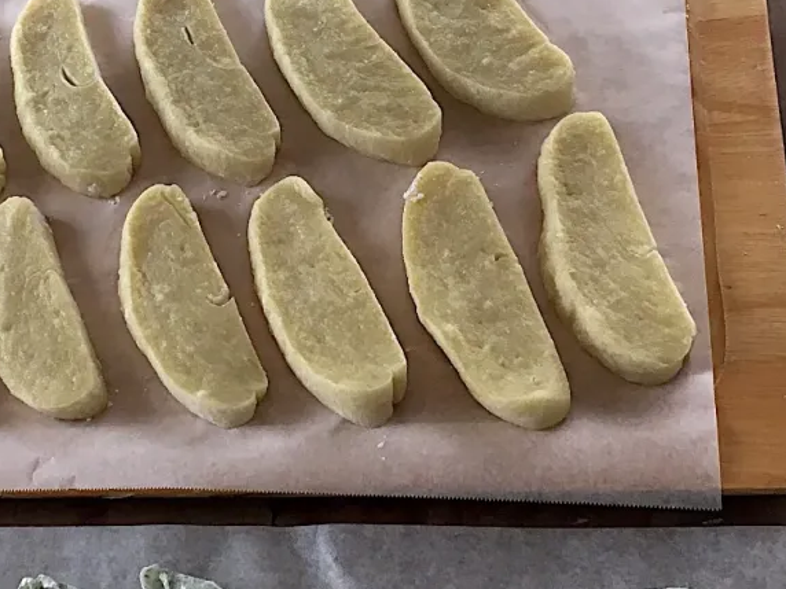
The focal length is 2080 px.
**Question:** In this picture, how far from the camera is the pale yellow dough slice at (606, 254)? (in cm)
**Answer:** approximately 62.8 cm

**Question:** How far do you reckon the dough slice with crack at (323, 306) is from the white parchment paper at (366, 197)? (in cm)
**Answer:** approximately 5.2 cm

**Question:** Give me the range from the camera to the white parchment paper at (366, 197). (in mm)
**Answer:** approximately 673 mm

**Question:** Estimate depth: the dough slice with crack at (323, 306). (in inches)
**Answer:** approximately 25.1 in

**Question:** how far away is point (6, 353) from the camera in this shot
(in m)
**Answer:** approximately 0.654 m

